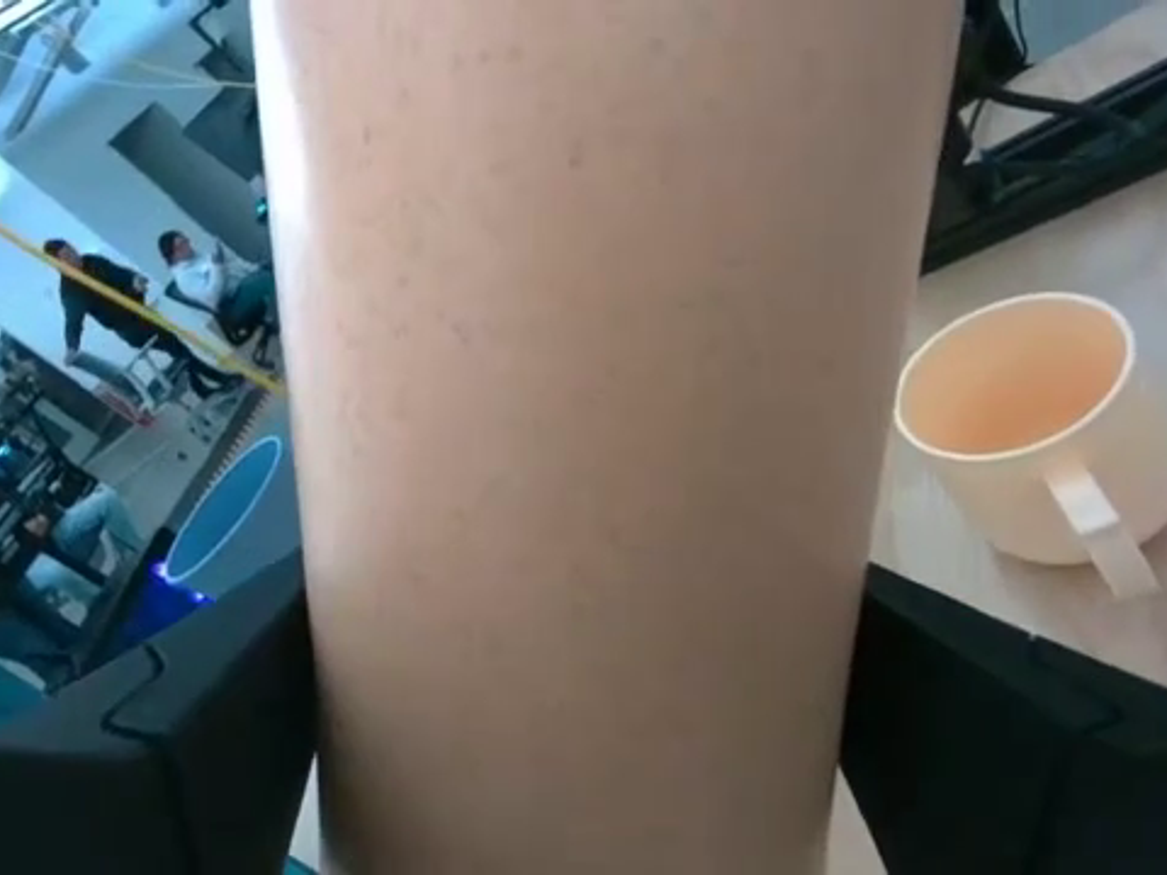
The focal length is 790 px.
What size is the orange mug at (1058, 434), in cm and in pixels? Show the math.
True size: about 11.2 cm
Endpoints: (966, 316), (1141, 540)
Size in pixels = sqrt((1141 - 966)^2 + (540 - 316)^2) = 284 px
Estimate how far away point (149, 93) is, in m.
4.336
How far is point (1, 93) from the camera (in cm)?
408.4
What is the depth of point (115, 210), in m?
4.348
